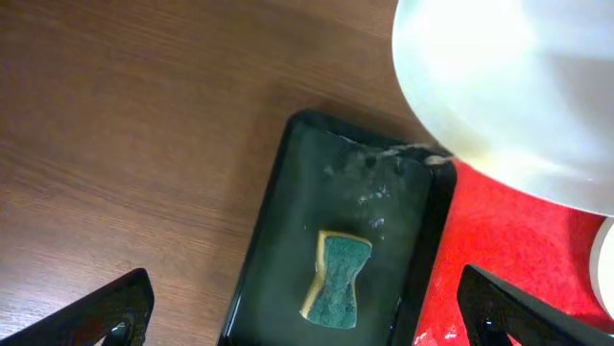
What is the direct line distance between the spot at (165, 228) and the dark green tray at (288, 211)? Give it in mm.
roughly 130 mm
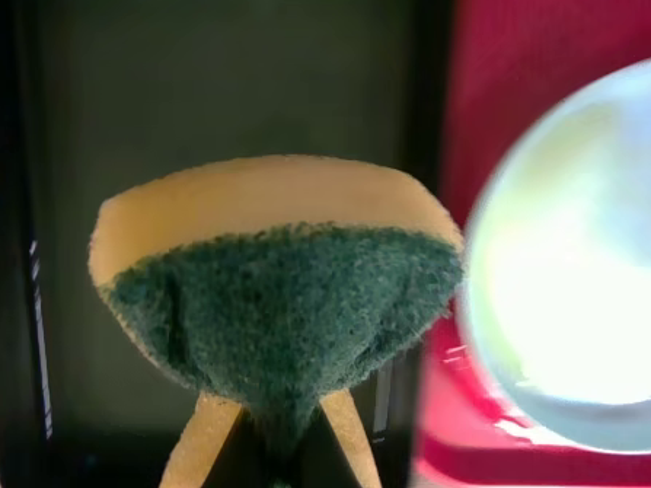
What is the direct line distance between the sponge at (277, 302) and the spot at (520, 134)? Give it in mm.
roughly 193 mm
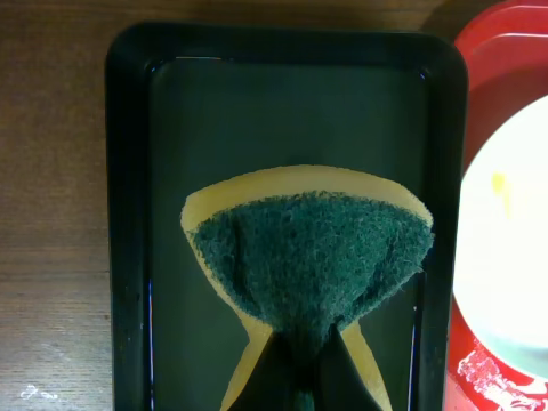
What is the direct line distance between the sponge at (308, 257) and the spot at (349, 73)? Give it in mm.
roughly 174 mm
